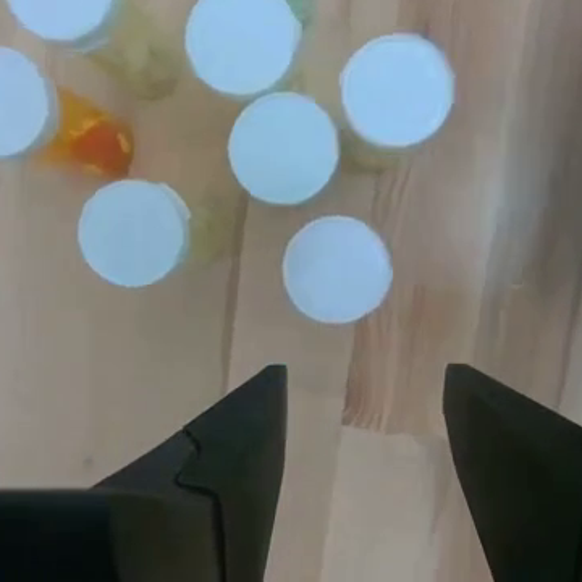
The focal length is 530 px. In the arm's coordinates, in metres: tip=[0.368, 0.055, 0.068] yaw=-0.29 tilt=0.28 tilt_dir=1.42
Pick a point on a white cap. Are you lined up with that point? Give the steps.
White cap: pixel (338, 274)
Spot straight below the gripper: (358, 326)
Offset right in the picture ≈ -0.008 m
Offset up in the picture ≈ 0.022 m
Picture right, in the arm's axes = (cos(yaw), sin(yaw)) = (cos(-0.29), sin(-0.29)) = (0.958, -0.286)
Picture up, in the arm's axes = (-sin(yaw), cos(yaw)) = (0.286, 0.958)
Move = offset right · picture right + offset up · picture up = -0.008 · (0.958, -0.286) + 0.022 · (0.286, 0.958) = (-0.001, 0.023) m
New position = tip + move = (0.368, 0.055) + (-0.001, 0.023) = (0.367, 0.078) m
Length of the move = √((-0.001)² + 0.023²) = 0.023 m
Lined up (within 0.02 m)? 0.023 ≥ 0.02, so no
